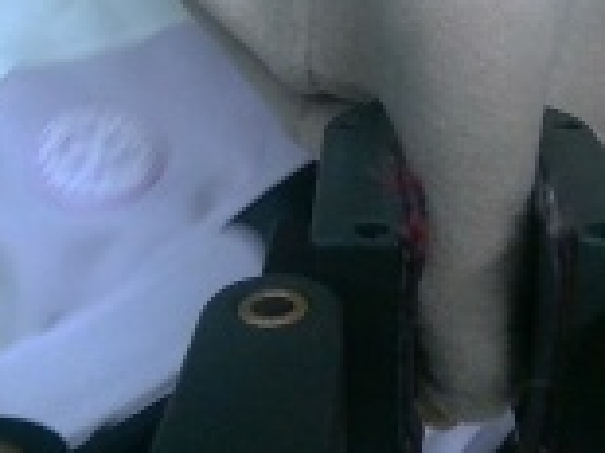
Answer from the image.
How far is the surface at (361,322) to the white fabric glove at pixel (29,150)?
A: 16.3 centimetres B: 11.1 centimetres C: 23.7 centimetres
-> A
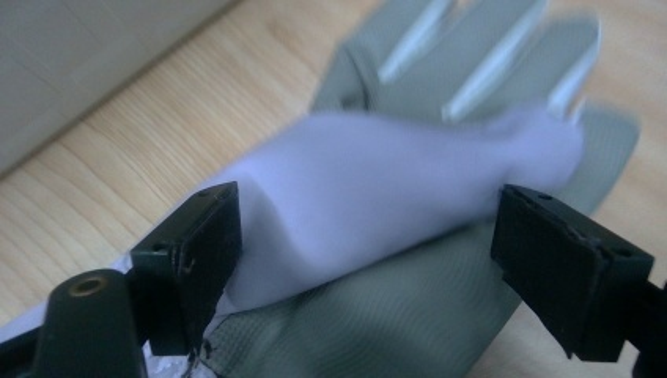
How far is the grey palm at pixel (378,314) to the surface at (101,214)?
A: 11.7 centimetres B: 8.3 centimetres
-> A
